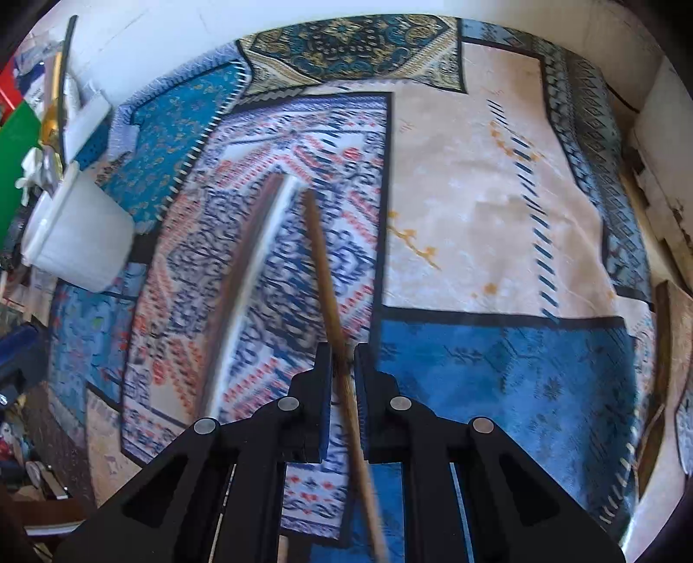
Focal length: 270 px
1. Depth estimate for the brown chopstick @ (x=323, y=269), please. In m, please.
Approx. 0.144 m.
2. Depth estimate for the spot at (x=394, y=126), please. In m, please.
Approx. 0.176 m.
3. Depth estimate for the spot at (x=367, y=118), please. In m, please.
Approx. 0.182 m.
